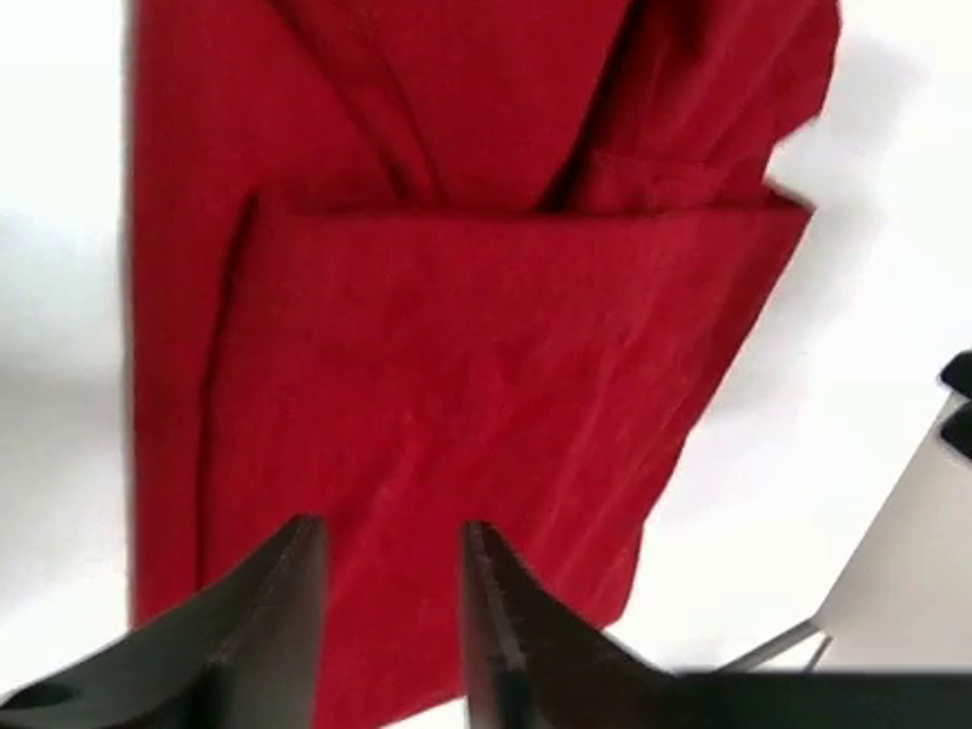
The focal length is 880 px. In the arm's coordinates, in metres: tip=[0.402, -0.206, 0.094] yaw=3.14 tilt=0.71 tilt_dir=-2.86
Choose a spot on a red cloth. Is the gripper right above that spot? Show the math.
Red cloth: pixel (464, 239)
Where the gripper would land: (177, 340)
Gap right in the image ≈ 0.077 m
Gap up in the image ≈ 0.002 m
Image right, in the arm's axes = (cos(yaw), sin(yaw)) = (cos(3.14), sin(3.14)) = (-1.000, 0.002)
Image up, in the arm's axes = (-sin(yaw), cos(yaw)) = (-0.002, -1.000)
Move = gap right · image right + gap up · image up = 0.077 · (-1.000, 0.002) + 0.002 · (-0.002, -1.000) = (-0.077, -0.002) m
New position = tip + move = (0.402, -0.206) + (-0.077, -0.002) = (0.325, -0.208) m
Distance to move = √((-0.077)² + (-0.002)²) = 0.077 m
Lined up (within 0.02 m)? 0.077 ≥ 0.02, so no
